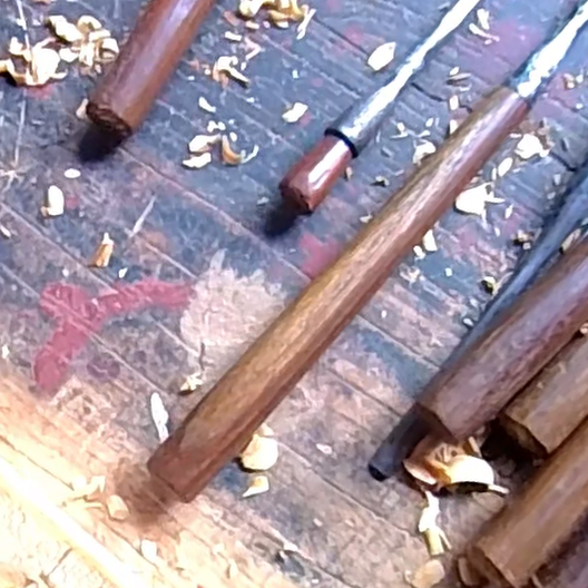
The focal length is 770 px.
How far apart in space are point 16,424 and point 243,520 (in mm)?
76

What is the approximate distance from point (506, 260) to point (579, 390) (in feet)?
0.158

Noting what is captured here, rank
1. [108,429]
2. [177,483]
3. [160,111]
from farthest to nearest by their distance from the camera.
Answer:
[160,111], [108,429], [177,483]

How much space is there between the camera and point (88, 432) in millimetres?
235

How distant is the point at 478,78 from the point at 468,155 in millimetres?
37

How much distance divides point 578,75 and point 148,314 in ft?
0.540

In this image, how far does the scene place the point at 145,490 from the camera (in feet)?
0.758

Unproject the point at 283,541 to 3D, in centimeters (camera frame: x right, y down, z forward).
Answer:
(-0.3, 7.4, 22.9)

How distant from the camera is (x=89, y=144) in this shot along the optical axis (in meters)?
0.258

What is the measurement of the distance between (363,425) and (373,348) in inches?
0.97

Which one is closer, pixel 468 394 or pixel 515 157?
pixel 468 394

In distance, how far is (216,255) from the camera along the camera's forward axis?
0.819 feet

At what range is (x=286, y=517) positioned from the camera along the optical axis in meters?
0.231

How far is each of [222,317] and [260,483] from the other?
0.053m

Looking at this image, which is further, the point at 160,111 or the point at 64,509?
the point at 160,111

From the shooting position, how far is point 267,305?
9.70 inches

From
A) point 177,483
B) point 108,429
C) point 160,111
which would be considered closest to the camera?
point 177,483

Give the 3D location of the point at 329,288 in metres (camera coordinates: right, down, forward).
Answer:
(0.010, -0.001, 0.229)

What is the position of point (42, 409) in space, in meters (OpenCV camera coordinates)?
(-0.078, 0.036, 0.236)

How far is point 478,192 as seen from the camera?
0.257m

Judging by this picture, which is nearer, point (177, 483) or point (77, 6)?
point (177, 483)

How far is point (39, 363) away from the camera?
0.239 meters

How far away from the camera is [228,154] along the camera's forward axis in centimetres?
25.8
